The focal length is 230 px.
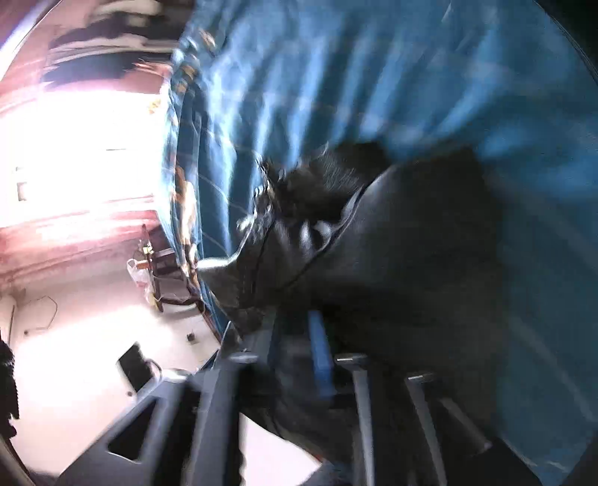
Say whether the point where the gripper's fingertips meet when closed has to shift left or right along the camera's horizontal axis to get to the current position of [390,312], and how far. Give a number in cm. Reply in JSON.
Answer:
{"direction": "right", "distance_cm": 3.7}

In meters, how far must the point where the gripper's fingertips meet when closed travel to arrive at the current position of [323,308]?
0.027

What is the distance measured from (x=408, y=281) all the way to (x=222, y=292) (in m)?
0.097

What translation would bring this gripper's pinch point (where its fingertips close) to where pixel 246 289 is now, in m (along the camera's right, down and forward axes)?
(-0.030, -0.017, -0.011)

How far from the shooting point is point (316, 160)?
107 mm

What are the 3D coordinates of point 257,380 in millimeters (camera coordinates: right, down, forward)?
(-16, 47, 75)

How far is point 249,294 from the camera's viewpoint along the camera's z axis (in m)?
0.119

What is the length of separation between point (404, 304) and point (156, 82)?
155.9 cm

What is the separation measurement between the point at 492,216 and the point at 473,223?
11 millimetres

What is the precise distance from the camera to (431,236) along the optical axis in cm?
7.9

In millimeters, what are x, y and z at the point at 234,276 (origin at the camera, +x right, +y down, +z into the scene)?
(-35, 12, 119)

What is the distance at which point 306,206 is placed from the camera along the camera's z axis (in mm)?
107

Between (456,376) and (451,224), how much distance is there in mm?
73

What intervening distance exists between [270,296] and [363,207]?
62mm

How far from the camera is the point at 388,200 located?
0.084m

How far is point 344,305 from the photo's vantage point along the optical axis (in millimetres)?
102

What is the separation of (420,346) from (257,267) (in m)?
0.086

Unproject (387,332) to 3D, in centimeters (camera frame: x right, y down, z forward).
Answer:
(3.9, 3.6, 9.5)

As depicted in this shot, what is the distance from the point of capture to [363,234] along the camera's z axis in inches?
3.52

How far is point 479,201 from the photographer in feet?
0.237

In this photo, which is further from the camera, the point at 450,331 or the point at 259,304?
the point at 259,304

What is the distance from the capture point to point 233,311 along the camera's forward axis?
12.7 centimetres
